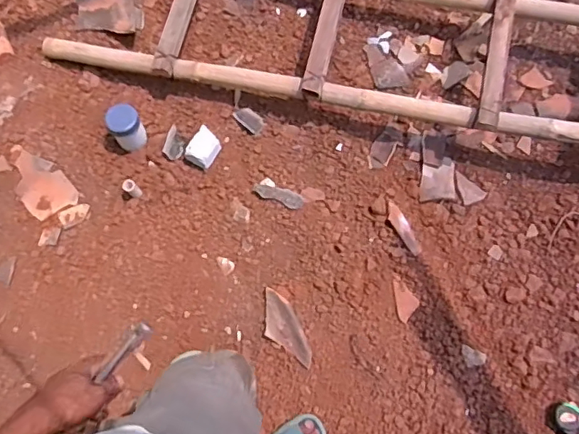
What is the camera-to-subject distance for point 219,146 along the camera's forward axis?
1551mm

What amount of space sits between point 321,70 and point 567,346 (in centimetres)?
96.9

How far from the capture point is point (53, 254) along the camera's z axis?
151.4 centimetres

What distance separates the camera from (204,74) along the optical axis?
5.130ft

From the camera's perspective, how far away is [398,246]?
147.0cm

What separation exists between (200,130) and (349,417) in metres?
0.890

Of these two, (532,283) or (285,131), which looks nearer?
(532,283)

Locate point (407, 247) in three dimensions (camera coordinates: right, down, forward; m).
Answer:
(0.325, 0.085, 1.465)

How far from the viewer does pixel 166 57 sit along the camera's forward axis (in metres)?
1.539

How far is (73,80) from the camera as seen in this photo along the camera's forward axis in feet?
5.476

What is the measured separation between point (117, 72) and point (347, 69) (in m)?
0.719

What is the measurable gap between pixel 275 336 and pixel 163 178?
56.2cm

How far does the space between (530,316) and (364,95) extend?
2.403 ft

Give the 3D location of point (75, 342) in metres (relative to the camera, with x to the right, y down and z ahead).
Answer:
(-0.583, 0.342, 1.454)

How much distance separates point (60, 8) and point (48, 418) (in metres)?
1.556

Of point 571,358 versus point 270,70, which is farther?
point 270,70

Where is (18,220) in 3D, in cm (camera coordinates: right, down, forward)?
(-78.3, 1.1, 154.2)

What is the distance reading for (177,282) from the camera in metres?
1.477

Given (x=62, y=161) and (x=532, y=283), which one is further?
(x=62, y=161)

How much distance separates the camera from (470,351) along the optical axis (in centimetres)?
139.2

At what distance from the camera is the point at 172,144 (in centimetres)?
157.7
